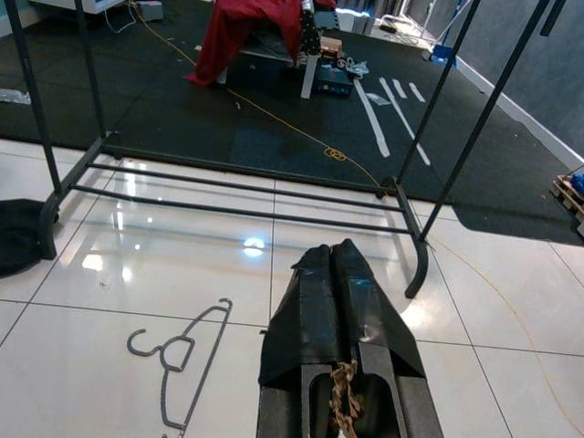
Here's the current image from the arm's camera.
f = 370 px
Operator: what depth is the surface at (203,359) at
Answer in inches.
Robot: Depth: 31.3 inches.
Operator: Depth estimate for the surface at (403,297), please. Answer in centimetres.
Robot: 104.6 centimetres.
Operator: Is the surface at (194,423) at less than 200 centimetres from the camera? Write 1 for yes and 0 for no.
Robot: 1
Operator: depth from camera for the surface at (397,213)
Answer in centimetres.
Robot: Roughly 134.0 centimetres.
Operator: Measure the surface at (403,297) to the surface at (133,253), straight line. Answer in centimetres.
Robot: Best guess: 74.7 centimetres.
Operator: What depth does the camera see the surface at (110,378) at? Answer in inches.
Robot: About 28.7 inches from the camera.
